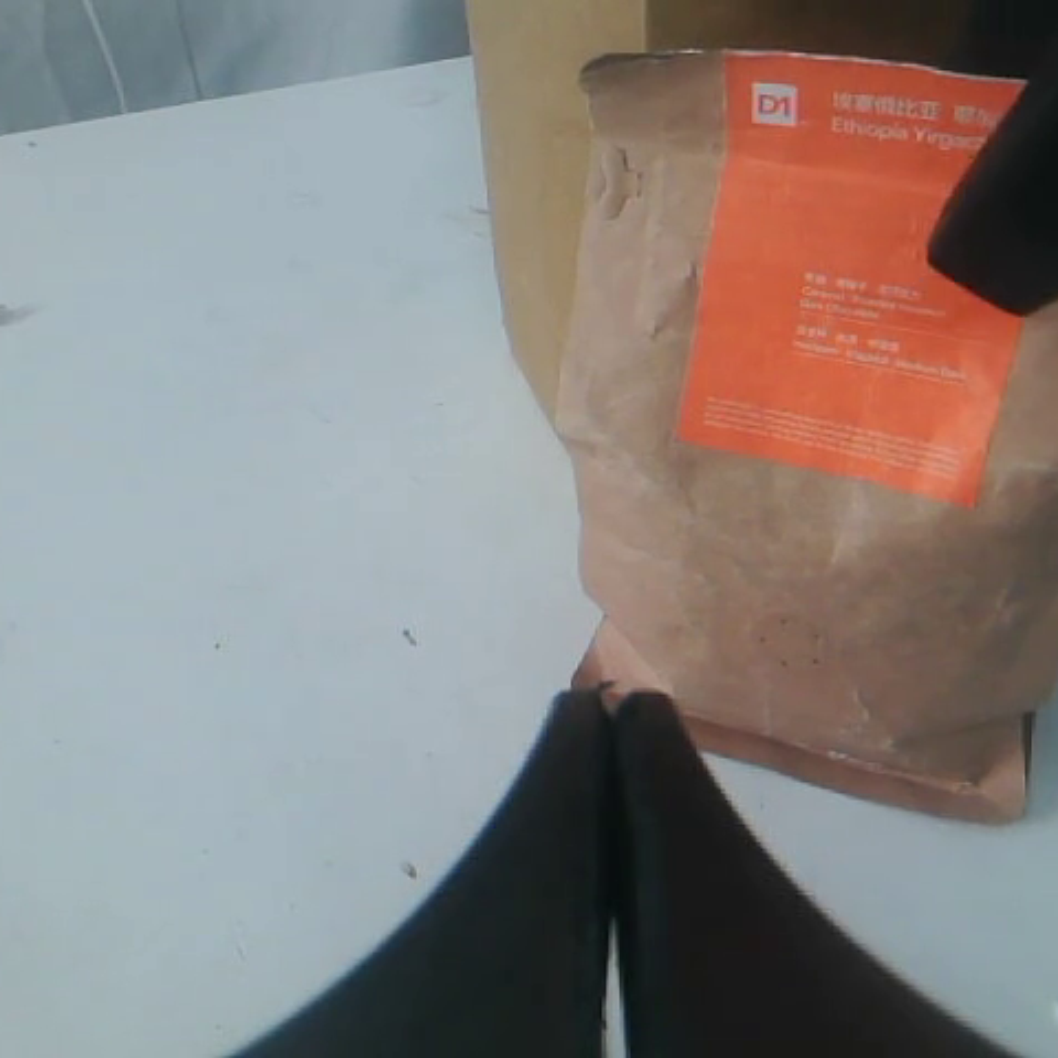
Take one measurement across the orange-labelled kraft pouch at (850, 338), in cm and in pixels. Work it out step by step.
Real size: about 18.1 cm
Edge pixels: (752, 758), (914, 67)
Apparent size = sqrt((914 - 752)^2 + (758 - 67)^2) = 710 px
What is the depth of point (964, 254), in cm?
20.0
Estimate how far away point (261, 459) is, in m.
0.42
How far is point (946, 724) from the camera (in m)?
0.27
